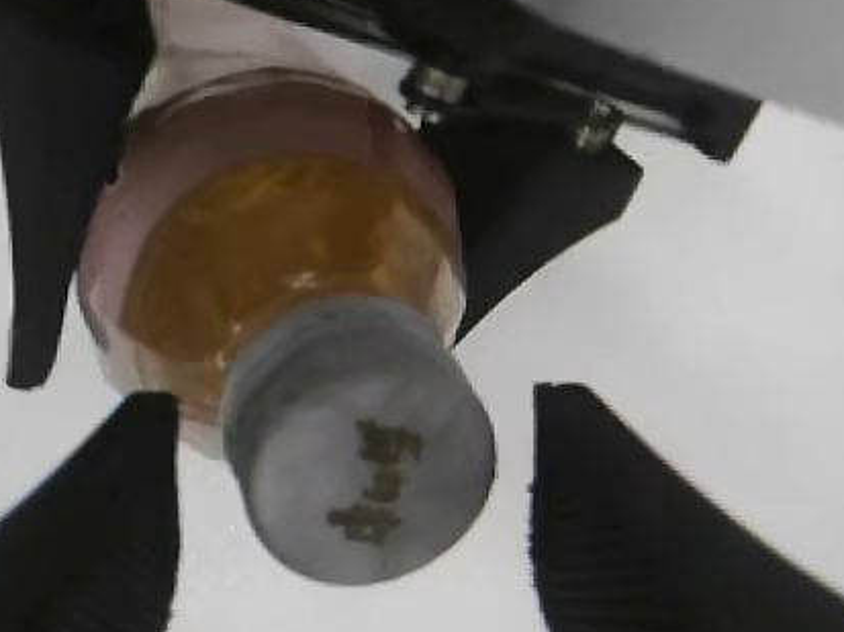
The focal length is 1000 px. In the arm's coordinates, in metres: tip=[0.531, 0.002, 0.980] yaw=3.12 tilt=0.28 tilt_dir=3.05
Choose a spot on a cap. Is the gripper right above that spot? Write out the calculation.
Cap: pixel (358, 463)
Where the gripper would land: (363, 469)
Gap right in the picture ~ -0.003 m
Gap up in the picture ~ 0.010 m
Picture right, in the arm's axes = (cos(yaw), sin(yaw)) = (cos(3.12), sin(3.12)) = (-1.000, 0.022)
Picture up, in the arm's axes = (-sin(yaw), cos(yaw)) = (-0.022, -1.000)
Move = gap right * picture right + gap up * picture up = -0.003 * (-1.000, 0.022) + 0.010 * (-0.022, -1.000) = (0.003, -0.010) m
New position = tip + move = (0.531, 0.002) + (0.003, -0.010) = (0.534, -0.008) m
Distance to move = sqrt(0.003**2 + (-0.010)**2) = 0.010 m
Lined up (within 0.02 m)? 0.010 < 0.02, so yes
